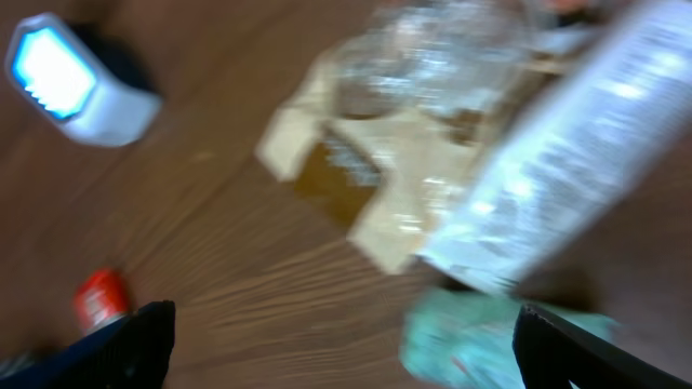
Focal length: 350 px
Comparing the blurred block located at (75, 75) and pixel (20, 197), the smaller distance from the camera belongs to the blurred block located at (75, 75).
From the viewpoint of this photo, pixel (79, 44) is 14.2 inches away.
The distance from the camera to pixel (17, 125) exceeds that to pixel (306, 339) by 10.2 inches.
Comparing how far pixel (469, 136) and pixel (129, 246) are from the camera, the farther is pixel (129, 246).
Pixel (408, 222) appears at a camera distance of 9.3 inches.
Going straight from pixel (20, 197) to the blurred block located at (75, 75) covers 16.7 inches.
